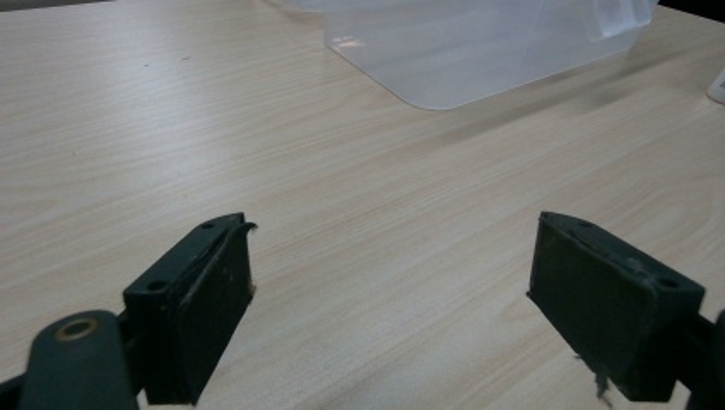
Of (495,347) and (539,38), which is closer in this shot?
(495,347)

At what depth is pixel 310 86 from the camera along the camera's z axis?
300 millimetres

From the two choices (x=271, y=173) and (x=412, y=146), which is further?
(x=412, y=146)

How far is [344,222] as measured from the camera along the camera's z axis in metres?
0.198

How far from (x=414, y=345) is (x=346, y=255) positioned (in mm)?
54

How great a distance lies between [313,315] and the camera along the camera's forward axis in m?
0.160

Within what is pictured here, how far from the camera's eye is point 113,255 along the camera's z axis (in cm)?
17.4

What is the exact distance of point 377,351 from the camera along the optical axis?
0.492 ft

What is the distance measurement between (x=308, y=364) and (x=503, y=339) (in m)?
0.082

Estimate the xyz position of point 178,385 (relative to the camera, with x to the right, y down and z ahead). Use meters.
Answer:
(-0.034, 0.033, 0.068)

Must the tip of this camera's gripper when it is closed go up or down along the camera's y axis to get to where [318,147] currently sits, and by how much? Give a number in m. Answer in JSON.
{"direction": "up", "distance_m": 0.045}

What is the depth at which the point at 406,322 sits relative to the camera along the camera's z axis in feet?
0.525

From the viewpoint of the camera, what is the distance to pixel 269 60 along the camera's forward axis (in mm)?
328

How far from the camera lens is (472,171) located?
0.235 m

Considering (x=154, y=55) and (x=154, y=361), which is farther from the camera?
(x=154, y=55)

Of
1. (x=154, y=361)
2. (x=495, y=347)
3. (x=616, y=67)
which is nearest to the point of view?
(x=154, y=361)

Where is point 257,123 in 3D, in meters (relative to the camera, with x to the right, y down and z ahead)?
(-0.073, -0.057, 0.258)

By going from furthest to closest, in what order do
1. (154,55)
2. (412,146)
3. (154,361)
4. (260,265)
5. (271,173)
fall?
1. (154,55)
2. (412,146)
3. (271,173)
4. (260,265)
5. (154,361)

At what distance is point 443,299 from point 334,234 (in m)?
0.063

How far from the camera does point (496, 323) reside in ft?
0.530

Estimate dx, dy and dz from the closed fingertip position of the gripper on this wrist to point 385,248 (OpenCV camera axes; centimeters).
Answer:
(0.2, 1.4, 7.4)

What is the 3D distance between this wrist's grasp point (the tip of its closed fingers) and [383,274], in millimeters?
68

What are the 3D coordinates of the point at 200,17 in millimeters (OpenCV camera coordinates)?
(-171, -199, 390)

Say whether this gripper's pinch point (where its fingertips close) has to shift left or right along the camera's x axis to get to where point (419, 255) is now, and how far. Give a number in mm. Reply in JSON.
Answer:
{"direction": "right", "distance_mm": 19}

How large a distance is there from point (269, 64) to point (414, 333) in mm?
266

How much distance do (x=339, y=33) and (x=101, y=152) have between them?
219 mm

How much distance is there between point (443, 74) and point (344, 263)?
182 millimetres
